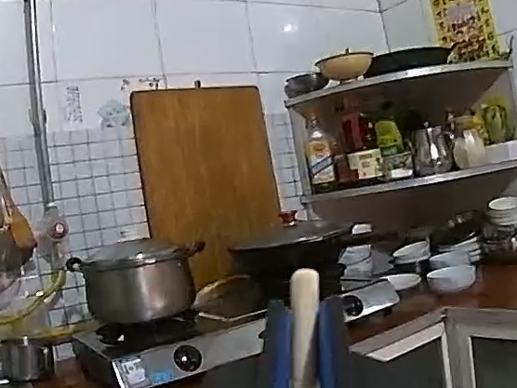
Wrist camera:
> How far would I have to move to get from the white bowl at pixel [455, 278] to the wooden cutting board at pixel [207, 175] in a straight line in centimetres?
76.3 centimetres
